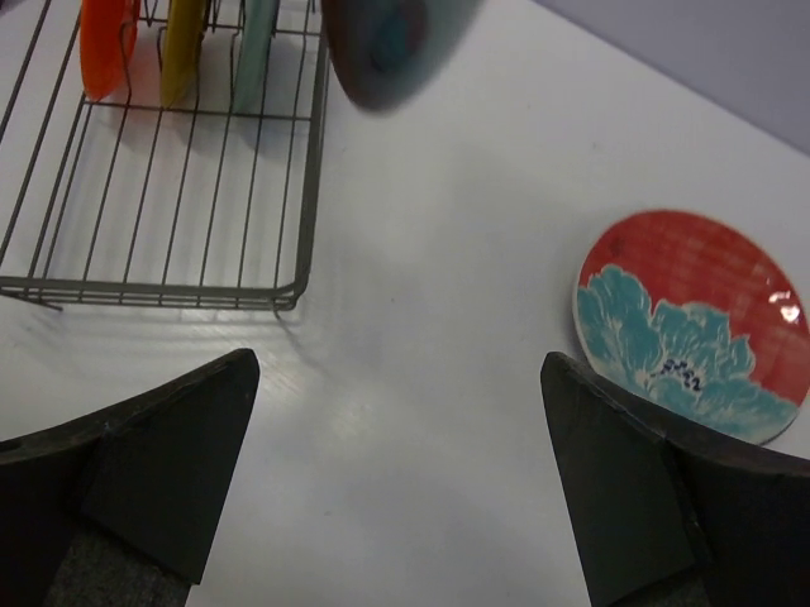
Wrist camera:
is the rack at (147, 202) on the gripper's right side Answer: No
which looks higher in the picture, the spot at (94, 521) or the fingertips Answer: The fingertips
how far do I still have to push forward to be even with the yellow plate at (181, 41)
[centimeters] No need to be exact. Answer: 33 cm
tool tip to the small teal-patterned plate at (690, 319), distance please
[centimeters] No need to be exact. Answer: 38 cm
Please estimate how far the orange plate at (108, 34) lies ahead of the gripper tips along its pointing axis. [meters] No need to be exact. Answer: 0.34 m
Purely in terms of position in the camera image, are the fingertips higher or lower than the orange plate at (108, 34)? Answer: Lower
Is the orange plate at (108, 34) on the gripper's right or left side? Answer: Left
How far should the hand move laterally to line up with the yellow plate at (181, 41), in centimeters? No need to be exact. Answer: 19 cm to the left
